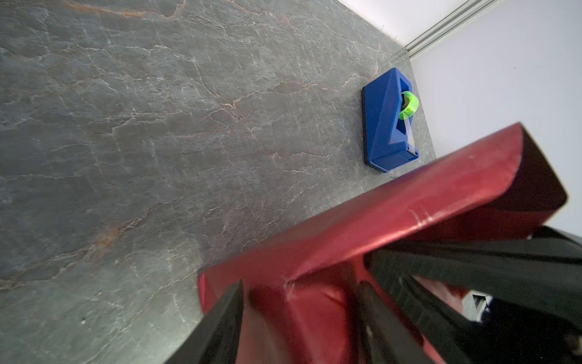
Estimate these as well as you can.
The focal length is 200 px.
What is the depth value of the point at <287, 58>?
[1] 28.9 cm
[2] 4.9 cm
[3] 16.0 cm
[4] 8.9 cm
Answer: [1] 28.9 cm
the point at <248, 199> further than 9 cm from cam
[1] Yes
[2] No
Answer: [1] Yes
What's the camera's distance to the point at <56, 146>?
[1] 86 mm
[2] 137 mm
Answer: [2] 137 mm
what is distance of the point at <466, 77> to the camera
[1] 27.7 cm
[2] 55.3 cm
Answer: [2] 55.3 cm
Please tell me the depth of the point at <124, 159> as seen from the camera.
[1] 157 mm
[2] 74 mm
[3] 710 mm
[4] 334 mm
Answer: [1] 157 mm
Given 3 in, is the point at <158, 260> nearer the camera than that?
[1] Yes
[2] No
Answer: [2] No
